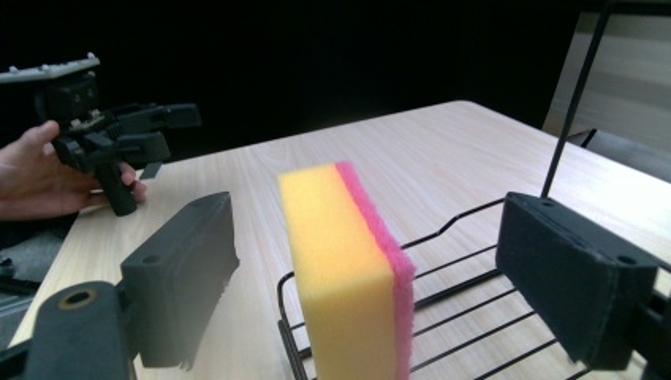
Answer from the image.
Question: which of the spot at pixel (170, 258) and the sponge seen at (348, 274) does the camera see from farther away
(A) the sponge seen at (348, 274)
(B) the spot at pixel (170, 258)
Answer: (A)

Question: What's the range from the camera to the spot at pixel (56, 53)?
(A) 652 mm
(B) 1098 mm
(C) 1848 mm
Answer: (A)

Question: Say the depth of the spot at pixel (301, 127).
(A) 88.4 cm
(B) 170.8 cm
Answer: (A)

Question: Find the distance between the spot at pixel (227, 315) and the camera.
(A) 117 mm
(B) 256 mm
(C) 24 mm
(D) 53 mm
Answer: (B)

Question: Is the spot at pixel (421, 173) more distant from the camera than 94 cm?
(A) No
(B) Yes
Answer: (A)

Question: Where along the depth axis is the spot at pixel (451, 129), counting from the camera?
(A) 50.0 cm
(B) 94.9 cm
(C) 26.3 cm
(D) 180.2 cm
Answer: (A)

